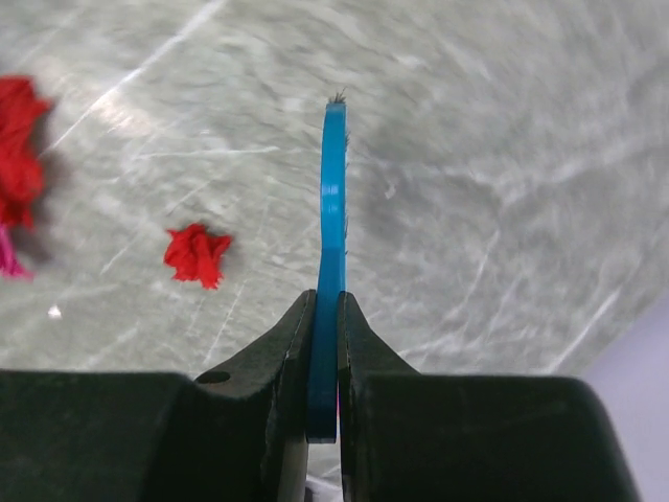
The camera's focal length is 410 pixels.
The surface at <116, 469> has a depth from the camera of 2.8 cm.
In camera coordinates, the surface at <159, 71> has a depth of 24.3 cm.
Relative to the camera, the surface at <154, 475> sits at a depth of 2.9 cm.
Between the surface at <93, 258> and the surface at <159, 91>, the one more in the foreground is the surface at <159, 91>.
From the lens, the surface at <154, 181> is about 27.0 cm away.
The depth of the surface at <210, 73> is 24.6 cm.
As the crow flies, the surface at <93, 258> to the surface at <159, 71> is 13.9 cm.
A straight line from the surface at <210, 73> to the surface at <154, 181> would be 7.9 cm long.
